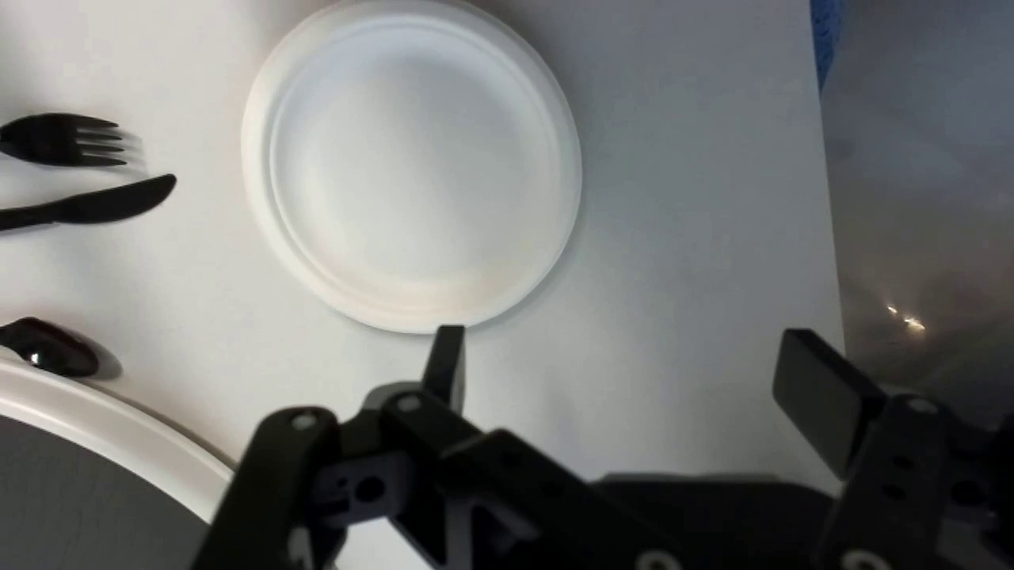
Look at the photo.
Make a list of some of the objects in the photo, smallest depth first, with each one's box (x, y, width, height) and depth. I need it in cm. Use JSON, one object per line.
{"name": "black plastic fork", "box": [0, 113, 127, 54], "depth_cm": 26.5}
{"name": "white plate", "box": [242, 0, 339, 333], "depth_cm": 26.8}
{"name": "black plastic knife", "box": [0, 174, 177, 56], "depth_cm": 27.9}
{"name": "white plate", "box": [0, 360, 232, 162], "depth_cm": 29.5}
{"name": "black plastic spoon", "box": [0, 317, 101, 61], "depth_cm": 29.7}

